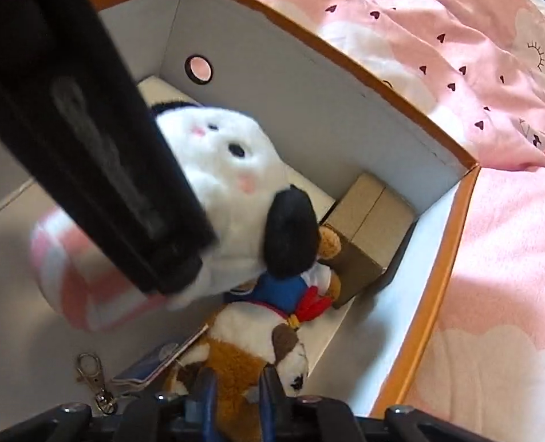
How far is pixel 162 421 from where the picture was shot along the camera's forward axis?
84mm

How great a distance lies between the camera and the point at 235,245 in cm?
15.3

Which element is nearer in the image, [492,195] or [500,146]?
[492,195]

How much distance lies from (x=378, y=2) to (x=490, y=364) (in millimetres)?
463

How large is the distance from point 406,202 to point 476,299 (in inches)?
3.08

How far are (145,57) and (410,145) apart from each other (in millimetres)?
182

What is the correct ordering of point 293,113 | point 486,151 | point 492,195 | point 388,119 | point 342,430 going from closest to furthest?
1. point 342,430
2. point 388,119
3. point 293,113
4. point 492,195
5. point 486,151

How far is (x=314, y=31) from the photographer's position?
14.88 inches

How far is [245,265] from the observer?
0.16m

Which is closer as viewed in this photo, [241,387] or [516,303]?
[241,387]

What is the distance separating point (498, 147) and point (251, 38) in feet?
0.86

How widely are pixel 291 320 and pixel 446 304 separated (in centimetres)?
12.0

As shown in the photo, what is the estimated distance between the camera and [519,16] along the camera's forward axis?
609mm

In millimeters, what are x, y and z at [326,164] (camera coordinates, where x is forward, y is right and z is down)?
(279, 35, -37)

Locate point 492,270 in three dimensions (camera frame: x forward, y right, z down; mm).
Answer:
(268, 153, 30)

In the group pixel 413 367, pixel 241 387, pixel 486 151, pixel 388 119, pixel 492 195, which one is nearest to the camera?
pixel 413 367

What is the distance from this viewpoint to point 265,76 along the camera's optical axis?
0.858 ft

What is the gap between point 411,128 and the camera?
234 mm

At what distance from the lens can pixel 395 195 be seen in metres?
0.26

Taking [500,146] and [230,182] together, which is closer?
[230,182]

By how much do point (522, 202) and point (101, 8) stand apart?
0.33 m

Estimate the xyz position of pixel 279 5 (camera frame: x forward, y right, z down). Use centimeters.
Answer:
(36.1, 0.9, -20.0)

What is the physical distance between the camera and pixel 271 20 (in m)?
0.23
